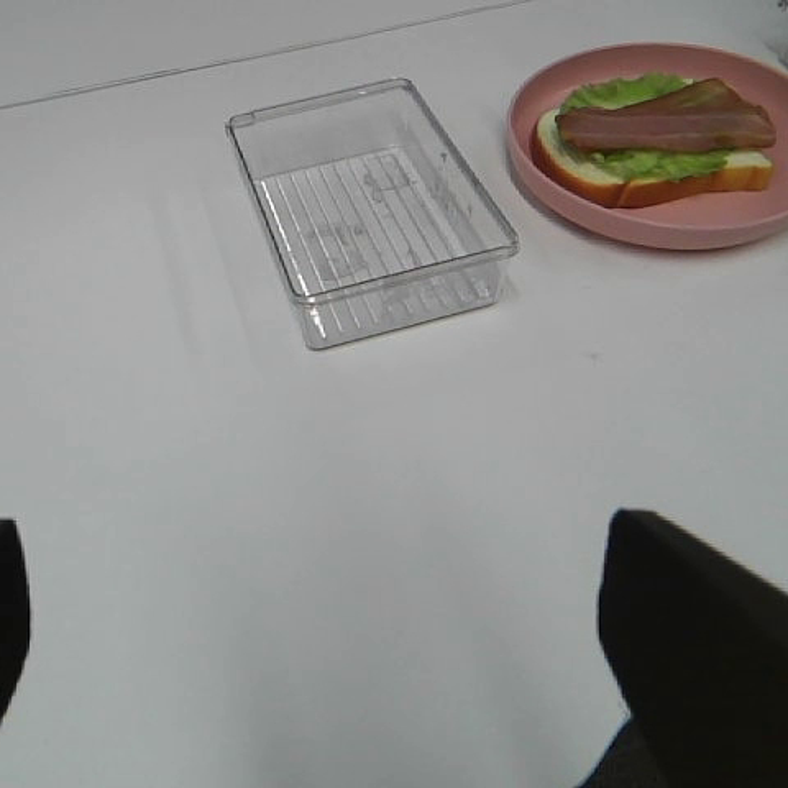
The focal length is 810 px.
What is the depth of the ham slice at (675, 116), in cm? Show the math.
Real size ≈ 13.5 cm
Edge pixels: (559, 125), (763, 111)
Size in the image = √((763 - 559)² + (125 - 111)²) = 204 px
Distance = focal length · real size / size in the image = 810 · 13.5 / 204 = 53.6 cm
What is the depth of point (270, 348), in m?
0.48
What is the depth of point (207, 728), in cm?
34.0
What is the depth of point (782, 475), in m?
0.40
